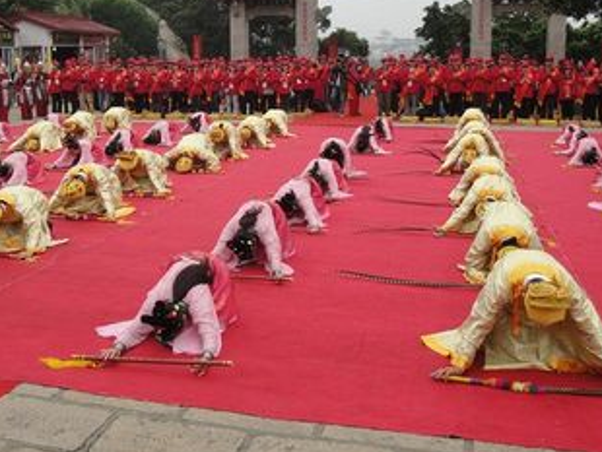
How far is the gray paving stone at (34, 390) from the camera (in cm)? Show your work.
Edges: (15, 387), (57, 394)
Physical span ≈ 21.4 cm
Span in the image = √((57 - 15)² + (394 - 387)²) = 43 px
Focal length ≈ 810 px
Depth = focal length · physical span / span in the image = 810 · 21.4 / 43 = 403.1 cm
